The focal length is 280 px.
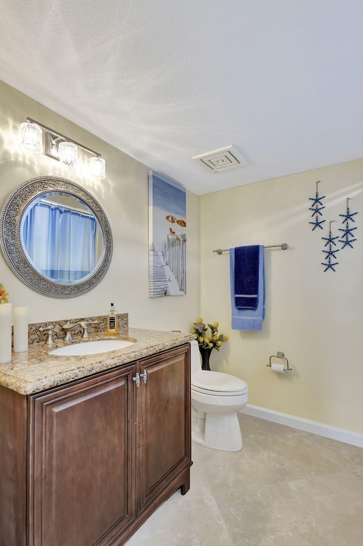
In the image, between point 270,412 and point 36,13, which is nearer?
point 36,13

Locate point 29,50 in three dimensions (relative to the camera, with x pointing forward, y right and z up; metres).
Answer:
(1.25, -0.68, 0.99)

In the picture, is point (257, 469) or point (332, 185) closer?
point (257, 469)

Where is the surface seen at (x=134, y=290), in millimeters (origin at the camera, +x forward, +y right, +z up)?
(2180, -369, -135)

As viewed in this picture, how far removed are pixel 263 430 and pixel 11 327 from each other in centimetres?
218

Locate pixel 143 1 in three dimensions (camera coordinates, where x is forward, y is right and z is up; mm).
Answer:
(1042, -140, 1011)

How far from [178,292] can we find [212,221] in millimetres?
899

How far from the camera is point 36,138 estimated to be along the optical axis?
145 centimetres

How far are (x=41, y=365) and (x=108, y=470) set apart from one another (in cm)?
53

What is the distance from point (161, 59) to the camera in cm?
131

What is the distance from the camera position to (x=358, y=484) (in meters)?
1.74

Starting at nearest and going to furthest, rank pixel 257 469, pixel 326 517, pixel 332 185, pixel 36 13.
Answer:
pixel 36 13 < pixel 326 517 < pixel 257 469 < pixel 332 185

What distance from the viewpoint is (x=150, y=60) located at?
1311mm

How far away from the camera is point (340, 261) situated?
2314 mm

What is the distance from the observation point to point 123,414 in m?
1.24

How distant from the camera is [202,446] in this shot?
2.16 meters

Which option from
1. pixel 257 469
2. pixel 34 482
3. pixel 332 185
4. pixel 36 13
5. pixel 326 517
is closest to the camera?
pixel 34 482

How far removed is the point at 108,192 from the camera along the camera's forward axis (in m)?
1.98

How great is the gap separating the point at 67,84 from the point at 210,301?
2.22 meters

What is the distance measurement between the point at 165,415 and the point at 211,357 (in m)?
1.56

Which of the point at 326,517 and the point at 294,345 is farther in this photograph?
the point at 294,345

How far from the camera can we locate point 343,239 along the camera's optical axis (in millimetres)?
2301

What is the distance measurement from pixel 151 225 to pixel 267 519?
6.64ft
